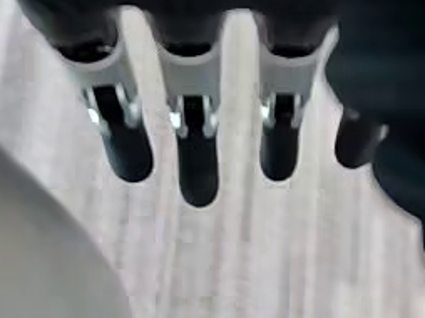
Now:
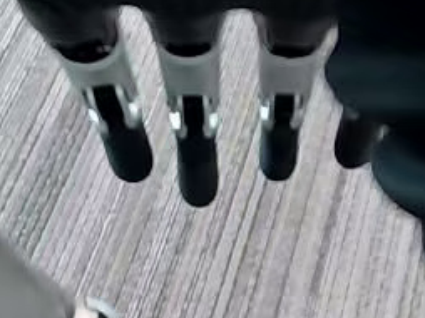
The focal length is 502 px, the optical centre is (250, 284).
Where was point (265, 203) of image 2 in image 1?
hidden
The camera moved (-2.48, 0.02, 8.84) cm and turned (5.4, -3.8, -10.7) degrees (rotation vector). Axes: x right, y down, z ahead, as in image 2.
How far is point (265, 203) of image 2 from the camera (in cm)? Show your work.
Same point in image 1: hidden, so can't triangulate
Estimated depth ≈ 50.1 cm
